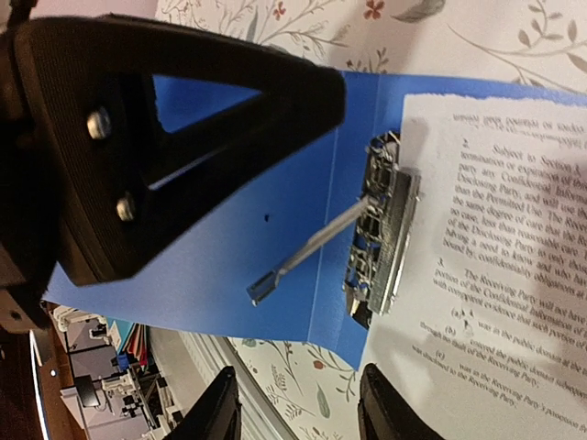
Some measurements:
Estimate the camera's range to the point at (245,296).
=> 175 mm
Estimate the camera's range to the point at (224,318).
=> 179 mm
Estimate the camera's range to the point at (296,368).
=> 217 mm
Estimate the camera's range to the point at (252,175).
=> 83 mm
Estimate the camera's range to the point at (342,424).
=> 183 mm
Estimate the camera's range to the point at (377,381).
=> 78 mm
